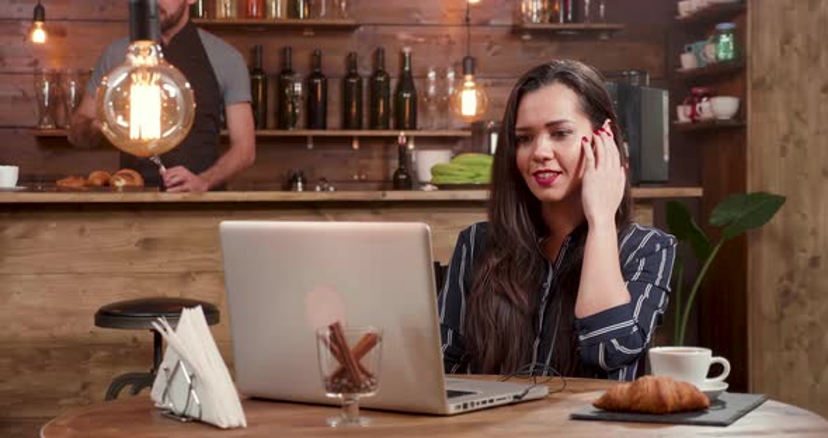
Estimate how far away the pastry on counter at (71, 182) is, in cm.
443.8
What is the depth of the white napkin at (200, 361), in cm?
160.0
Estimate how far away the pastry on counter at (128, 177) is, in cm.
427.3
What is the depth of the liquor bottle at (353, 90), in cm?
607.0
